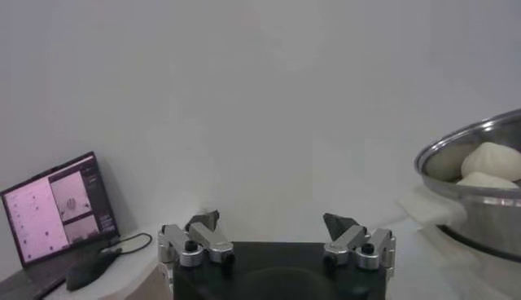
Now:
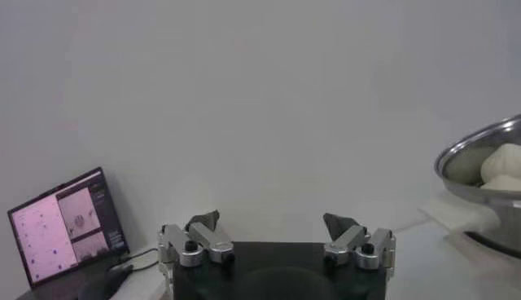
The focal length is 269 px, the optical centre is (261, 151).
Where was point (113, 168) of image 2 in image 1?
[106, 152]
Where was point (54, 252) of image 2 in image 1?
[46, 233]
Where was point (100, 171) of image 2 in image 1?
[93, 156]
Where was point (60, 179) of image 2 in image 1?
[53, 162]
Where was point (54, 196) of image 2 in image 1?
[46, 178]
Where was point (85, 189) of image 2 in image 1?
[78, 173]
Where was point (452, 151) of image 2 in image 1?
[433, 148]
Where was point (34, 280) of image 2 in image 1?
[26, 260]
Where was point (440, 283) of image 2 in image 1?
[416, 275]
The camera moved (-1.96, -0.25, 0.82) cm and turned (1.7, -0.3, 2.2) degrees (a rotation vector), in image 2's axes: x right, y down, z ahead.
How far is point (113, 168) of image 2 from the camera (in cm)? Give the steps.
Match in image 1: (106, 152)
Lens distortion: small
Corrected for the turn = (106, 152) rotated by (-1.7, 0.3, -2.2) degrees = (108, 166)
Shift in x = 108 - 113 = -5 px, too small to triangulate
Depth ≈ 74.6 cm
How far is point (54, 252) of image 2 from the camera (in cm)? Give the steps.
Match in image 1: (46, 233)
Lens distortion: small
Corrected for the turn = (46, 233) rotated by (-1.7, 0.3, -2.2) degrees = (50, 250)
Shift in x = 50 - 54 = -4 px, too small to triangulate
Depth ≈ 76.0 cm
